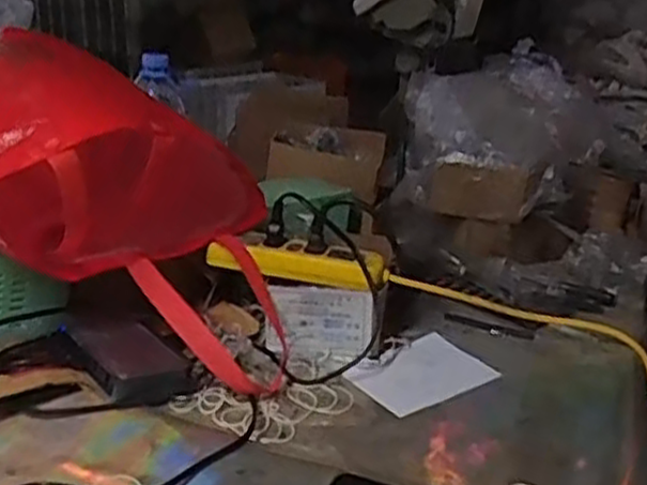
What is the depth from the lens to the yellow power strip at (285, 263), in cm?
77.6
